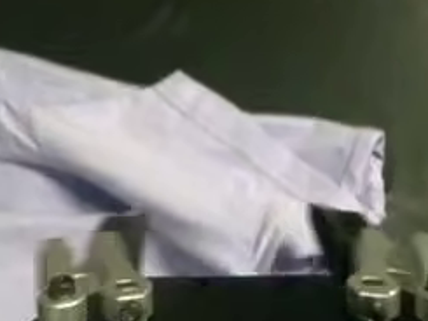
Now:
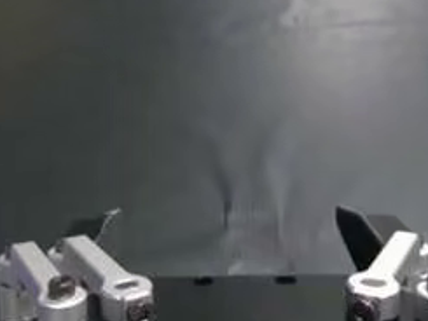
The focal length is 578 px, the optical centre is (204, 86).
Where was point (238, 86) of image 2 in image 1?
[420, 61]
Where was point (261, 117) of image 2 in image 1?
out of view
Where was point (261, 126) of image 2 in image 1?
out of view
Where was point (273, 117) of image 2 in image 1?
out of view
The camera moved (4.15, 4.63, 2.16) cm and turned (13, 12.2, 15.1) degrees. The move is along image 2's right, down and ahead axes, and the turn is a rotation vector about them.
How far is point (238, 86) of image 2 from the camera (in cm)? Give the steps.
Same point in image 1: (420, 61)
Lens distortion: small
Corrected for the turn = (420, 61) rotated by (-13, -12.2, -15.1) degrees = (294, 153)
Parallax in y = 153 - 86 = 67 px
Pixels from centre = 153 - 86 = 67 px
Depth = (focal length · move down - pixels from centre · move ahead) / parallax = (578 · 4.63 - 67 · 2.16) / 67 = (2676.14 - 144.72) / 67 = 2531.42 / 67 = 37.8 cm
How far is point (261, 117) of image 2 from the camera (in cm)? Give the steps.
Same point in image 1: out of view, so can't triangulate
Depth by eye ≈ 35.6 cm
